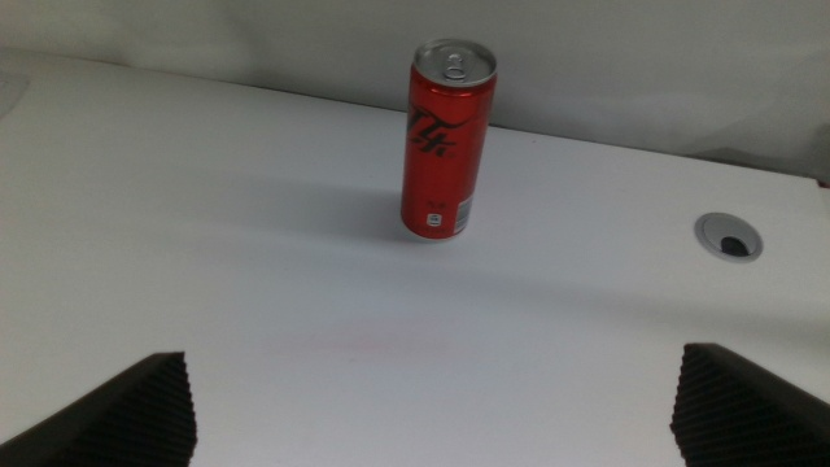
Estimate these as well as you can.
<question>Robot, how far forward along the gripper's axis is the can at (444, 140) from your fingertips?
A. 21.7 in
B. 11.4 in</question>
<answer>B</answer>
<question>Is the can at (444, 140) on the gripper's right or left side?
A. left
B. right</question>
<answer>B</answer>
